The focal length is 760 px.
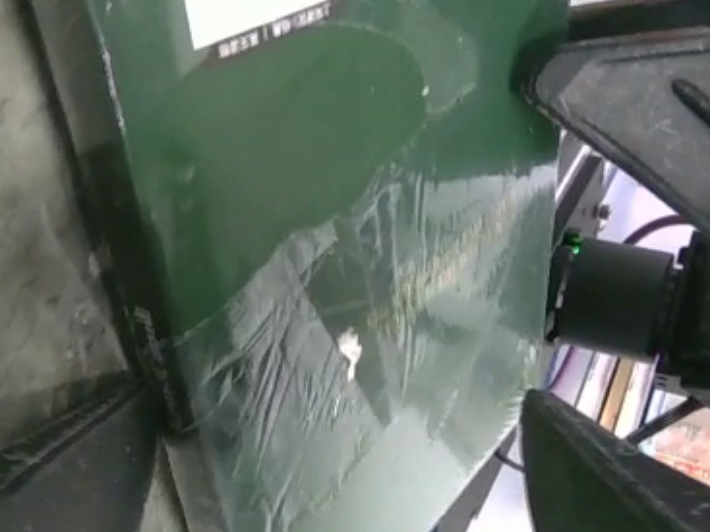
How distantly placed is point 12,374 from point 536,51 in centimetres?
15.0

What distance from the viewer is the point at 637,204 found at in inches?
23.78

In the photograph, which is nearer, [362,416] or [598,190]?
[362,416]

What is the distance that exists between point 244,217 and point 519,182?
0.108 meters

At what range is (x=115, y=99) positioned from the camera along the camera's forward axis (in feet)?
0.346

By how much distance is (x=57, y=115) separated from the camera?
0.401ft

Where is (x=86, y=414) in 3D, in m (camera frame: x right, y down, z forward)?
(-0.043, 0.024, 0.121)

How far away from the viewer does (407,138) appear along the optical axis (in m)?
0.162

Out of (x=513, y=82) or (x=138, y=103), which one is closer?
(x=138, y=103)

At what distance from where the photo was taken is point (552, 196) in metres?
0.238

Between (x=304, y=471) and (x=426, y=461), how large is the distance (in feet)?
0.196

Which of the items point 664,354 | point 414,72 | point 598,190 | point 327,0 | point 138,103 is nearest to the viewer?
point 138,103

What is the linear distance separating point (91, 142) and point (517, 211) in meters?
0.137

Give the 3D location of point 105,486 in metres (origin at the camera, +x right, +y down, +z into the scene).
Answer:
(-0.040, 0.035, 0.119)

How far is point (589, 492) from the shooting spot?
100 millimetres

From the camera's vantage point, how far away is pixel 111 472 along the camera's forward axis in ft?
0.397

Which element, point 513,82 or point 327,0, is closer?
point 327,0

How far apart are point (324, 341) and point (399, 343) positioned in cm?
3.2

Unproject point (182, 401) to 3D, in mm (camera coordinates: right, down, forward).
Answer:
(-31, 24, 134)

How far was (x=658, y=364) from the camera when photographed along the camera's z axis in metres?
0.384

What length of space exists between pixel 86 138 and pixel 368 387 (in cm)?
9.1

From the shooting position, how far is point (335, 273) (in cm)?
15.6

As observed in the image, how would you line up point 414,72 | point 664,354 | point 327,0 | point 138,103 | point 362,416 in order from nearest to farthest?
point 138,103 → point 327,0 → point 414,72 → point 362,416 → point 664,354
